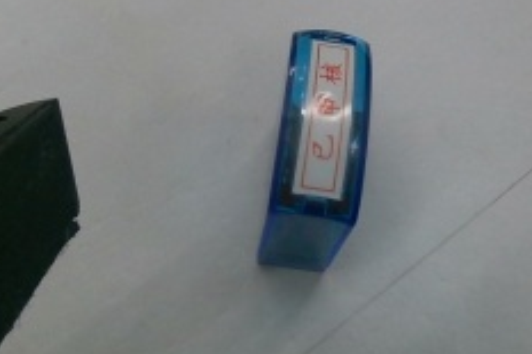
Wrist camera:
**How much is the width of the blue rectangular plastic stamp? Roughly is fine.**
Around 2 centimeters.

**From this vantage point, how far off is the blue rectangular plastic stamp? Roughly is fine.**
Around 10 centimeters.

